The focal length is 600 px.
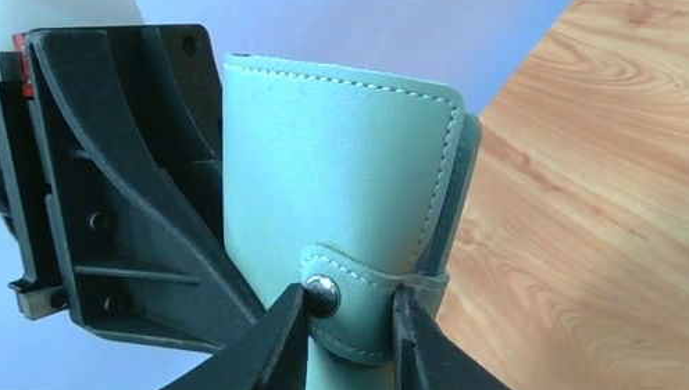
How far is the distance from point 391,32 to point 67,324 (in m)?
0.459

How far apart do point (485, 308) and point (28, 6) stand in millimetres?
407

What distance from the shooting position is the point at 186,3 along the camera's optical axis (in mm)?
569

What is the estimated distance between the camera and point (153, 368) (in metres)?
0.689

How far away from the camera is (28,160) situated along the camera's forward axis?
204 millimetres

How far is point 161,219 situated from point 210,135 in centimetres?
3.9

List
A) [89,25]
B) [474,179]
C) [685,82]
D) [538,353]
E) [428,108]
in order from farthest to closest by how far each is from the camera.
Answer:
[474,179], [685,82], [538,353], [89,25], [428,108]

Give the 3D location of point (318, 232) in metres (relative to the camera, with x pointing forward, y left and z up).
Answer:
(0.144, 0.006, -0.009)

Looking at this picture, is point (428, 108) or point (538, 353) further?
point (538, 353)

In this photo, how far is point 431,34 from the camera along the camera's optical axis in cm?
64.6

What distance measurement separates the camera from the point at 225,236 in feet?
0.587

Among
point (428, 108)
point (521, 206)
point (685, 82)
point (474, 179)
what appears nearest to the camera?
point (428, 108)

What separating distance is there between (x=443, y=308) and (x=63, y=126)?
0.409 meters

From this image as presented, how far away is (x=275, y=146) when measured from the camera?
0.492ft

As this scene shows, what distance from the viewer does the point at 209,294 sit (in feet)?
0.603

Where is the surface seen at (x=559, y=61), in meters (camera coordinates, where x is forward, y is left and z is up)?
(0.603, -0.220, 0.136)

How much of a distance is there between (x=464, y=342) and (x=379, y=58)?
1.016 ft

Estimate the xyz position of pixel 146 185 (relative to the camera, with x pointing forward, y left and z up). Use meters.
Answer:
(0.187, 0.060, 0.003)

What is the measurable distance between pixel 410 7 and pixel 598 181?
0.274 metres

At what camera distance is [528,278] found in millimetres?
484

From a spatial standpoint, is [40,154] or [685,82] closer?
[40,154]

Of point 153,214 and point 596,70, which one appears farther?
point 596,70

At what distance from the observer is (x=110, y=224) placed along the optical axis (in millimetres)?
205
